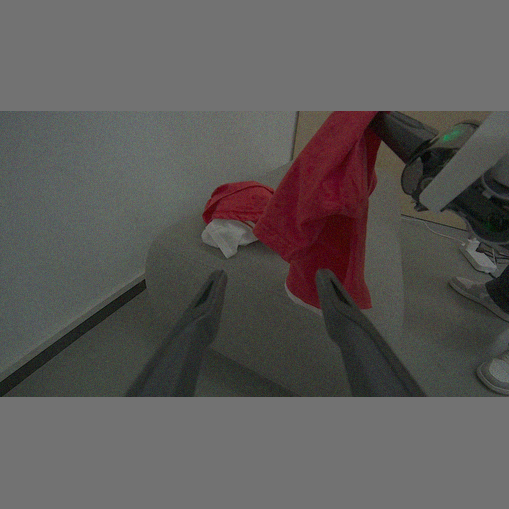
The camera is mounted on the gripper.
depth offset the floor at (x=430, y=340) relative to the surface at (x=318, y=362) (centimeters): 32
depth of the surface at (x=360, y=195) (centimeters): 19
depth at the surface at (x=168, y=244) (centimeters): 49
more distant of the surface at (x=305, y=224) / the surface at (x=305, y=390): surface at (x=305, y=390)
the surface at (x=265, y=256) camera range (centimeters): 44
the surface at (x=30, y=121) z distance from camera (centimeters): 43
